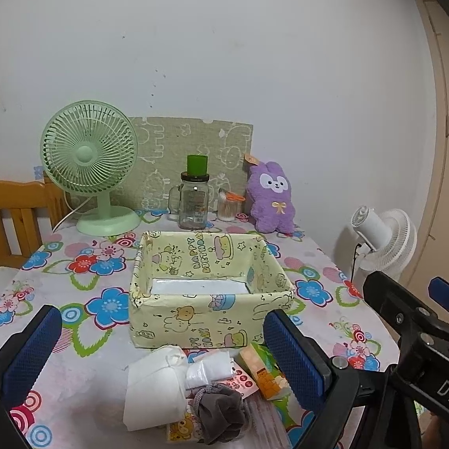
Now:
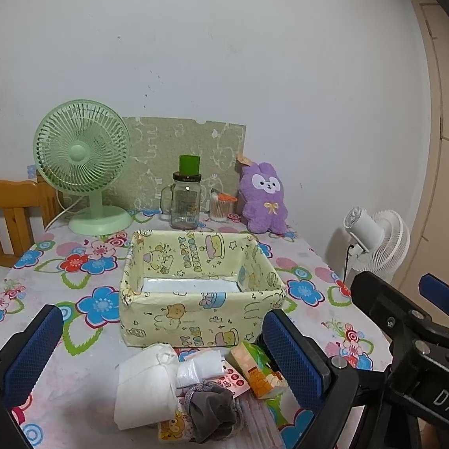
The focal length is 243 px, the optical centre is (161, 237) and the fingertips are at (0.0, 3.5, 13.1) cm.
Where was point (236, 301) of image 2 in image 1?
[246, 303]
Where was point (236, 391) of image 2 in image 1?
[244, 392]
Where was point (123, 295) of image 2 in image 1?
[132, 298]
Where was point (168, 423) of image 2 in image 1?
[177, 425]
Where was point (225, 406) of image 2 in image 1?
[234, 407]
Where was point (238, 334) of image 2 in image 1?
[247, 335]
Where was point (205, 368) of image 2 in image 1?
[214, 370]
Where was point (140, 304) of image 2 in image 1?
[149, 306]
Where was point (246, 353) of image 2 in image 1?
[255, 354]
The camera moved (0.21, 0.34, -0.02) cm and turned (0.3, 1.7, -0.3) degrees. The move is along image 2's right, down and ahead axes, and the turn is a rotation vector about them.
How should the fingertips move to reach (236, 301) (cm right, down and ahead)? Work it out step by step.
Same point in image 1: (246, 303)
Lens distortion: small
With the camera's turn undone = (246, 303) rotated by (-0.3, -1.7, 0.3) degrees = (238, 304)
Shift in y = 304 - 301 = 3 px, too small to triangulate
Depth ≈ 25.4 cm
Right of the camera ≈ 8.4 cm
Down from the camera ≈ 7.1 cm
Offset = (right, down, depth) - fingertips = (8.4, 7.1, 25.4) - (0.0, 3.5, 13.1) = (8.4, 3.6, 12.3) cm
If I closed now, would that point be between the fingertips? no
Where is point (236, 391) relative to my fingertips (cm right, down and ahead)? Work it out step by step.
Same point in image 1: (244, 392)
Lens distortion: too large to triangulate
Depth ≈ 21.1 cm
Right of the camera ≈ 7.9 cm
Down from the camera ≈ 16.2 cm
Offset = (right, down, depth) - fingertips = (7.9, 16.2, 21.1) - (0.0, 3.5, 13.1) = (7.9, 12.7, 8.0) cm
If I closed now, would that point be between the fingertips? no
